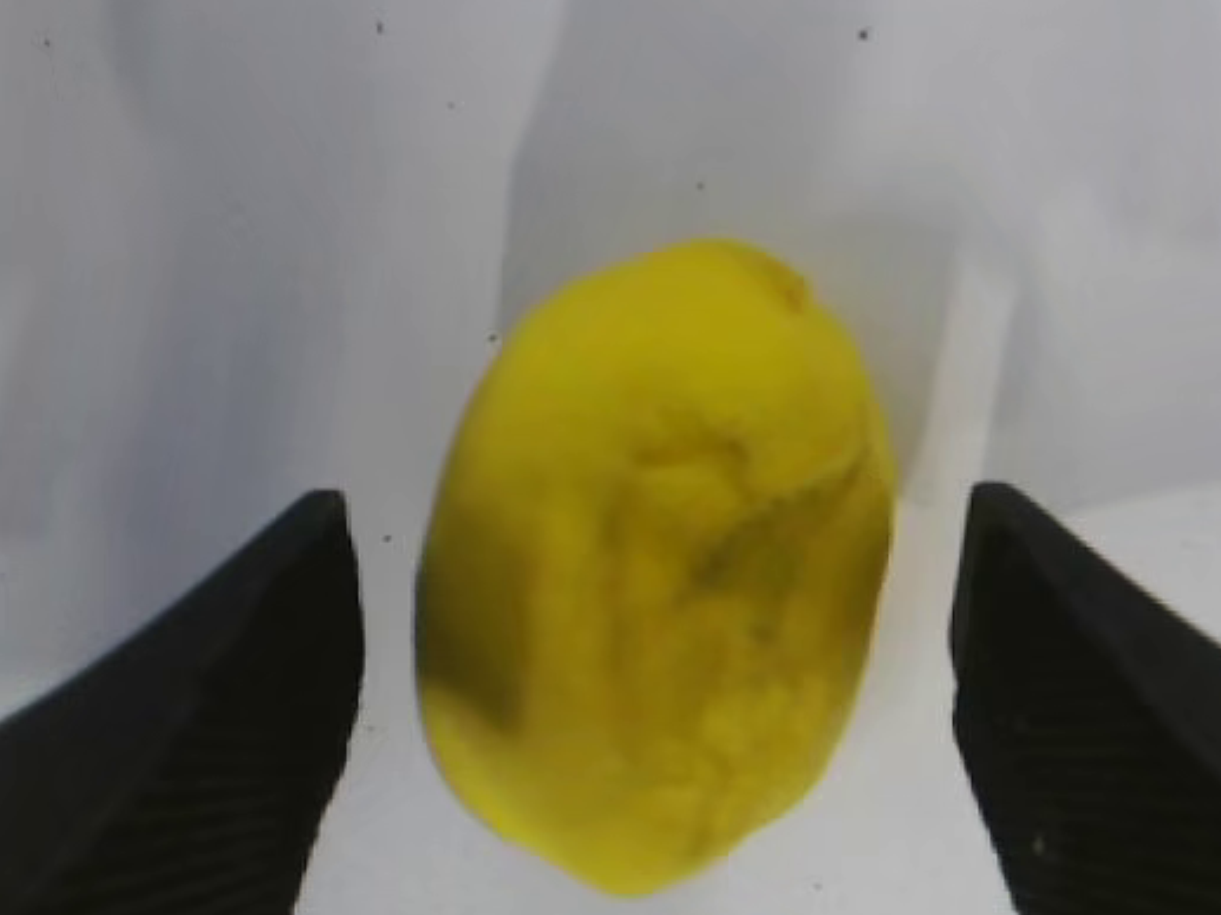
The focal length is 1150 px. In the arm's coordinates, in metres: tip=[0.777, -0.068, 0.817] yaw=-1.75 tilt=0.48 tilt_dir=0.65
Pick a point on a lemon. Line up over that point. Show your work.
Lemon: at (654, 555)
Spot straight below the gripper: (647, 565)
Error right in the picture ≈ 0.003 m
Error up in the picture ≈ 0.004 m
Picture right, in the arm's axes = (cos(yaw), sin(yaw)) = (cos(-1.75), sin(-1.75)) = (-0.178, -0.984)
Picture up, in the arm's axes = (-sin(yaw), cos(yaw)) = (0.984, -0.178)
Move = error right × picture right + error up × picture up = 0.003 × (-0.178, -0.984) + 0.004 × (0.984, -0.178) = (0.003, -0.004) m
New position = tip + move = (0.777, -0.068) + (0.003, -0.004) = (0.780, -0.072) m
Distance to move = √(0.003² + (-0.004)²) = 0.005 m
Lined up before the move (within 0.02 m)? 0.005 < 0.02, so yes
